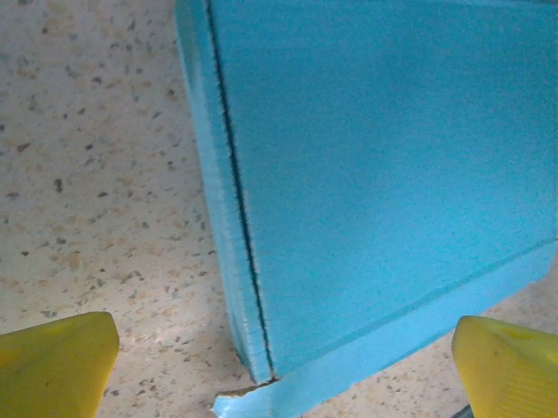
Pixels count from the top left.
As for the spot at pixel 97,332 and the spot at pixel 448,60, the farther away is the spot at pixel 448,60.
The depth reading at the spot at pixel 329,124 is 0.12 m.
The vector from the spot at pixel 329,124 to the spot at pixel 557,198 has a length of 0.17 m.
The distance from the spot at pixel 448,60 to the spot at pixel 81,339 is 0.16 m.
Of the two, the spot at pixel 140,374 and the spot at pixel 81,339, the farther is the spot at pixel 140,374.
